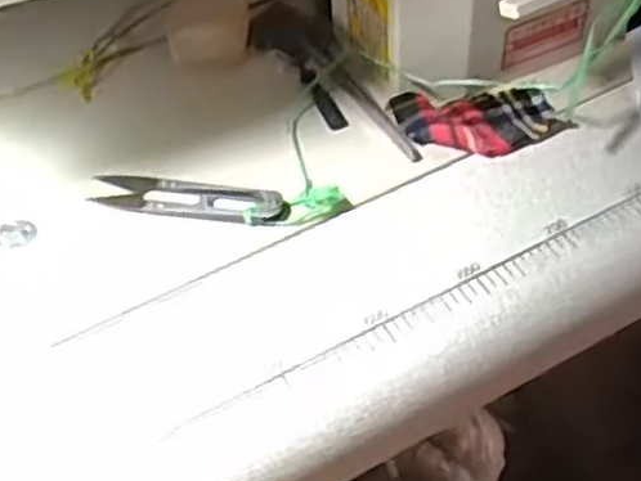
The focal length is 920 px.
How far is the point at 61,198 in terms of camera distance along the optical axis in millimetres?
469

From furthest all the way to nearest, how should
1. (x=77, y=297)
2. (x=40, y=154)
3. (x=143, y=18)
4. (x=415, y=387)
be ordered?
(x=143, y=18), (x=40, y=154), (x=77, y=297), (x=415, y=387)

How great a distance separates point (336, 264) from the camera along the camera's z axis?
427 millimetres

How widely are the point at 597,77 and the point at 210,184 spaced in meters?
0.21

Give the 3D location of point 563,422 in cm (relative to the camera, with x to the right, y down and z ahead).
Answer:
(25.2, 18.9, 94.8)

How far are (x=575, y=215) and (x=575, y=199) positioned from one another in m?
0.01

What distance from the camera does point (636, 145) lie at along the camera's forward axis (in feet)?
1.51

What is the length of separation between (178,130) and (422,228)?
150mm

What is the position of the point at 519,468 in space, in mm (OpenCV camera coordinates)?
(209, 240, 961)

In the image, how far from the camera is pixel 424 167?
1.525 ft

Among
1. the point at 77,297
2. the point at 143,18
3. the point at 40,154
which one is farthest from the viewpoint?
the point at 143,18

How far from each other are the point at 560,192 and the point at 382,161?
0.09 meters

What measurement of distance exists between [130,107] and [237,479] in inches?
9.14

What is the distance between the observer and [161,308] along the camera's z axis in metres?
0.44

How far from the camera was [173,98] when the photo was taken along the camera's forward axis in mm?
516

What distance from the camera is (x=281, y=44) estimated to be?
1.731 feet

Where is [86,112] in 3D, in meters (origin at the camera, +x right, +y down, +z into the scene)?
(-0.127, -0.070, 0.512)

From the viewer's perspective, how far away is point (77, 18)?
0.56 m

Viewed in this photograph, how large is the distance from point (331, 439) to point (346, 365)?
33mm

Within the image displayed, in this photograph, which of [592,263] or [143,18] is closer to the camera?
[592,263]

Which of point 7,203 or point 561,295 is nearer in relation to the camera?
point 561,295

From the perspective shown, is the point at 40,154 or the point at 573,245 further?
the point at 40,154

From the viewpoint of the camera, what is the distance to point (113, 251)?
0.45 metres
